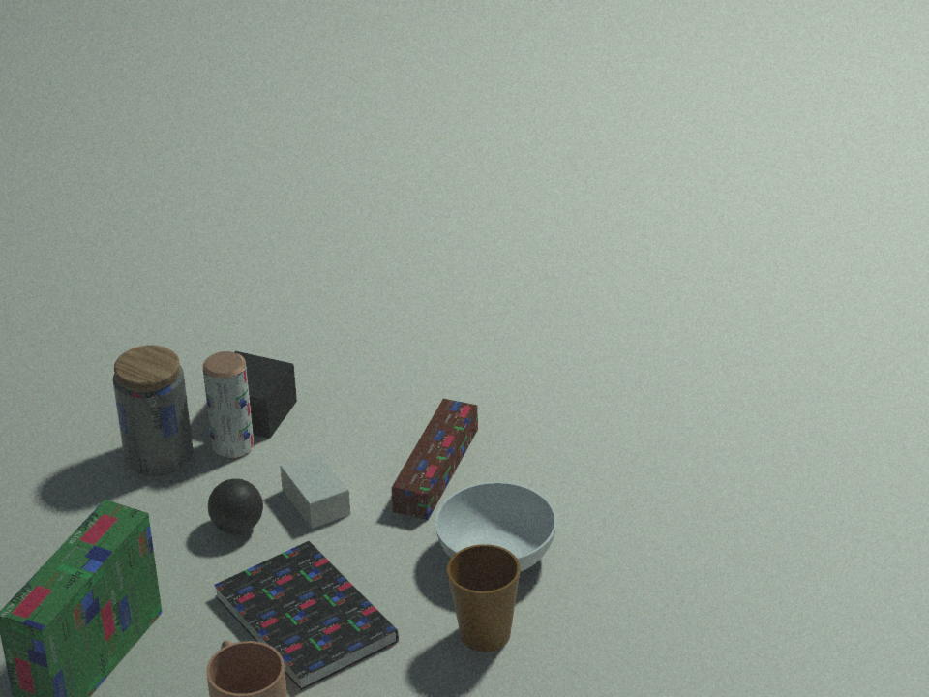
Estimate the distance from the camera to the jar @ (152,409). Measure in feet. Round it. 9ft
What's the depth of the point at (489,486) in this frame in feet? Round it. 9ft
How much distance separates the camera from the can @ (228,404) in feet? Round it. 9ft
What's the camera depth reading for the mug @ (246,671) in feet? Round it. 8ft
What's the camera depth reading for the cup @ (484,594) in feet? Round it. 8ft
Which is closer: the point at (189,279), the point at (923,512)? the point at (923,512)
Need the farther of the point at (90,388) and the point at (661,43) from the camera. the point at (661,43)
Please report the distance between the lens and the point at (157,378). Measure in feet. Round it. 9ft
